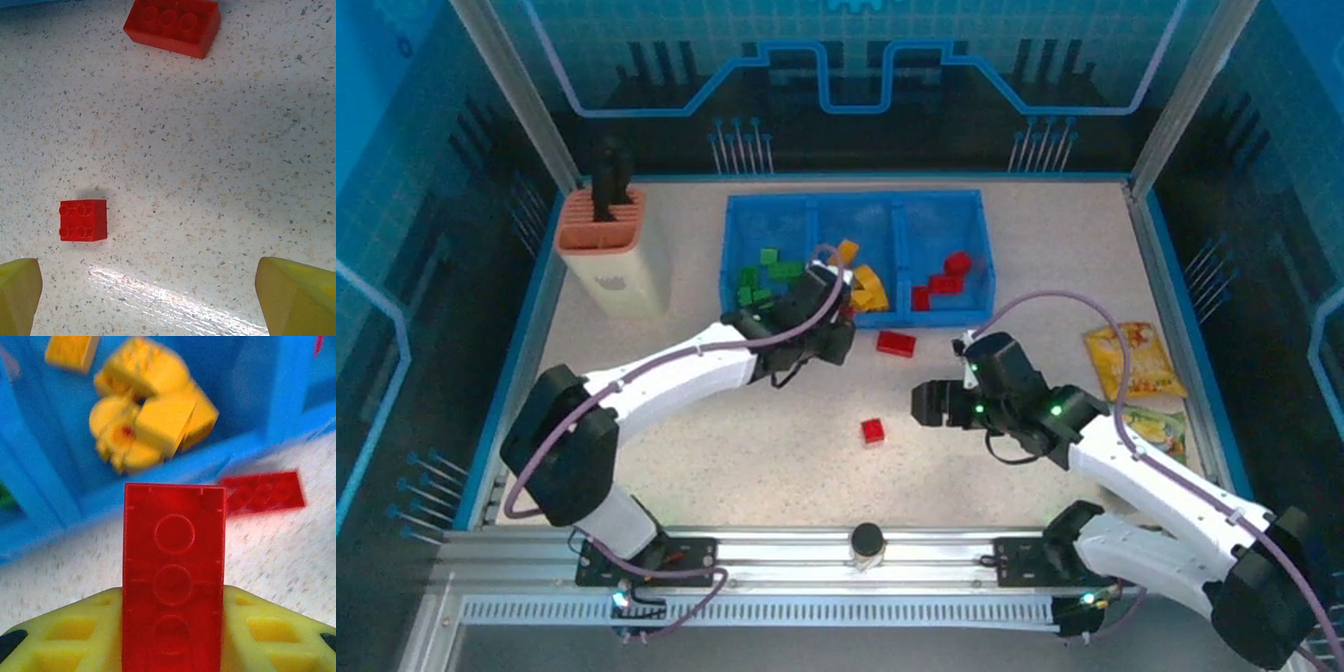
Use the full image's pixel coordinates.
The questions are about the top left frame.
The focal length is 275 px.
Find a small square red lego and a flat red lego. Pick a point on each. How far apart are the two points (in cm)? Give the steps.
Small square red lego: pixel (84, 220), depth ≈ 20.7 cm
Flat red lego: pixel (173, 26), depth ≈ 19.2 cm
Difference in the image plane ≈ 15.4 cm
Depth difference = 20.7 − 19.2 = 1.5 cm
Distance = √(difference in the image plane² + depth difference²) = √(15.4² + 1.5²) = 15.5 cm
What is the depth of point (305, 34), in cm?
17.6
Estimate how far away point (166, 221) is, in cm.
20.0
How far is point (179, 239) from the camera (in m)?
0.20
